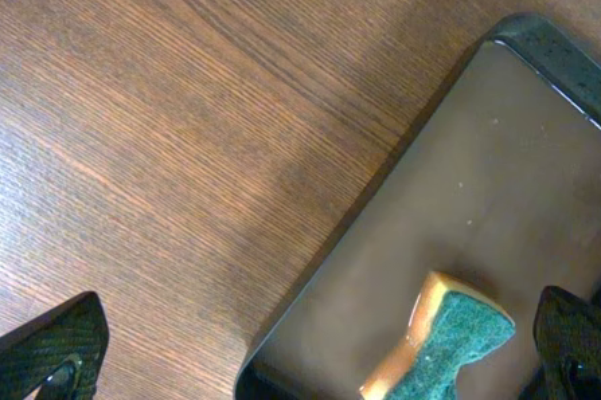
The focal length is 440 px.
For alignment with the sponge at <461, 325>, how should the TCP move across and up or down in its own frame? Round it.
8 cm to the right, 13 cm down

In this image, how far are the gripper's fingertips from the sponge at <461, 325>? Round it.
19 cm

